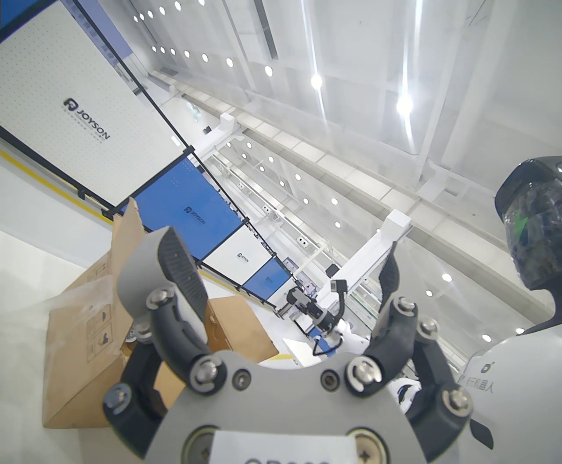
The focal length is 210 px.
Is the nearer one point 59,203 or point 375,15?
point 59,203

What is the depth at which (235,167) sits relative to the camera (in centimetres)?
967.1

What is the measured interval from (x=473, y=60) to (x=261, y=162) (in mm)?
7815

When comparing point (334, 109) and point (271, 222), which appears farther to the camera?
point (271, 222)

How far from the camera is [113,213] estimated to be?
7.345ft

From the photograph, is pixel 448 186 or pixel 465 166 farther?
pixel 448 186

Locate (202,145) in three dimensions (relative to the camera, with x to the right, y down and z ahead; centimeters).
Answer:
(-333.1, -342.1, 813.7)

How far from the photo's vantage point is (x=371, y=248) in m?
7.441

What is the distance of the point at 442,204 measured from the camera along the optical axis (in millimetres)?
6127

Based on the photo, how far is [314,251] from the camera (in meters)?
8.938

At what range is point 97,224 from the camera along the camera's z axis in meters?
1.912

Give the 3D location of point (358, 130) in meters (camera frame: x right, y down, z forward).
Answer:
(2.263, -3.238, 6.607)

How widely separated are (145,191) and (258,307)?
12.081 feet

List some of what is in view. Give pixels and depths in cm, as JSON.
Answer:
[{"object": "box", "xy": [80, 337], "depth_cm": 28.2}]

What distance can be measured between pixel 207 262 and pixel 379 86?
5826 mm

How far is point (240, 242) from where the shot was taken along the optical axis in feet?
12.553

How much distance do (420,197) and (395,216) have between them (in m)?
0.981

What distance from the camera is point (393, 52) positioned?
14.292 feet
